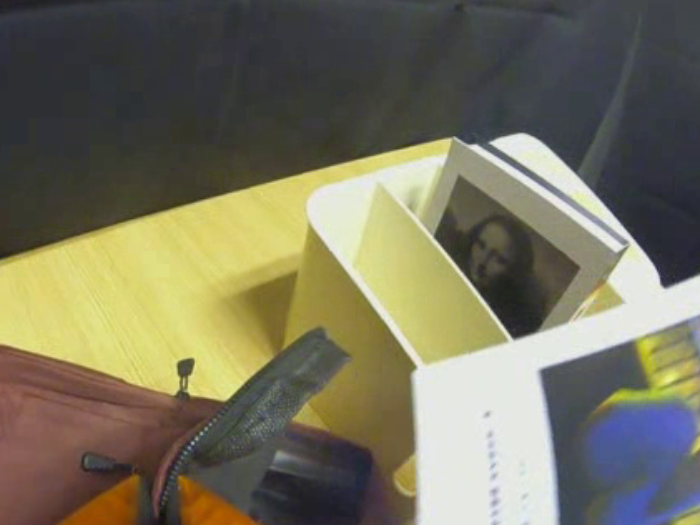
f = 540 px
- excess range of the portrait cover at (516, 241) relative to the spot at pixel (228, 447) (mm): 249
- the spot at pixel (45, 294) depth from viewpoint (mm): 493
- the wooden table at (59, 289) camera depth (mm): 503
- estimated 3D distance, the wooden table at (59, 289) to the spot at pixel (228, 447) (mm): 442
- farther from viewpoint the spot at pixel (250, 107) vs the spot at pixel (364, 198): spot at pixel (250, 107)
